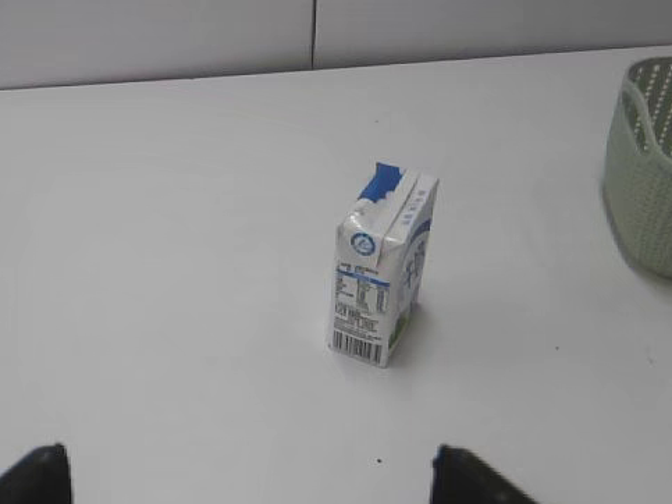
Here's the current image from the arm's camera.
For the basket near (643, 216) to end up at the milk, does it shift right or left? left
Determine whether a 0.4 metres forward translation of the gripper moves the fingertips beyond the point level with the milk. True or false? true
